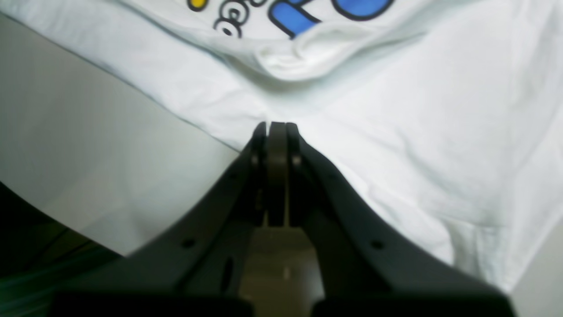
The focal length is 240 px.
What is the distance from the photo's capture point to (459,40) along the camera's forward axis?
0.152m

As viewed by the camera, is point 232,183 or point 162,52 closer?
point 232,183

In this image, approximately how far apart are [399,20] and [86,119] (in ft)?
0.841

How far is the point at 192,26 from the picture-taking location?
0.597 feet

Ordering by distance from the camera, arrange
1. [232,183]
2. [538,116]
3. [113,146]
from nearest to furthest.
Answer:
1. [232,183]
2. [538,116]
3. [113,146]

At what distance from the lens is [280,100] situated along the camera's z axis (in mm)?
173

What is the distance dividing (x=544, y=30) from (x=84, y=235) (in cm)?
37.2

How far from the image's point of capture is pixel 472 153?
153mm

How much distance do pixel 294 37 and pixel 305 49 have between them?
1.2 centimetres

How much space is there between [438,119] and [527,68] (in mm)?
59

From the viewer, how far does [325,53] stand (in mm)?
165

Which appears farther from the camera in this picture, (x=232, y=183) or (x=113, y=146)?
(x=113, y=146)

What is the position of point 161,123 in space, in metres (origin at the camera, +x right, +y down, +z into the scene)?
(-0.097, -0.028, 0.194)

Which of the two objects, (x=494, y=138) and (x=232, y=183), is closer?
(x=232, y=183)

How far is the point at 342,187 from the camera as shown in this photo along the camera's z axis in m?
0.080

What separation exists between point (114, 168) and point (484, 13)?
292 mm

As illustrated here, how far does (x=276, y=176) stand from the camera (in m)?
0.092

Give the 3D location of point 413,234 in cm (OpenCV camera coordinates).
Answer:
(8.7, 5.0, 15.9)

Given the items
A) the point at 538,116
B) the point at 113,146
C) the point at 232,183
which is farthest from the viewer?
the point at 113,146

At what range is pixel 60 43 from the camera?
0.202m

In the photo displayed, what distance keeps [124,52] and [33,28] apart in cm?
9.5

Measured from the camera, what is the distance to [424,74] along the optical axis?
6.18 inches

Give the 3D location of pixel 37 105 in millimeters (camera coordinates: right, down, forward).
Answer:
(-222, -48, 215)
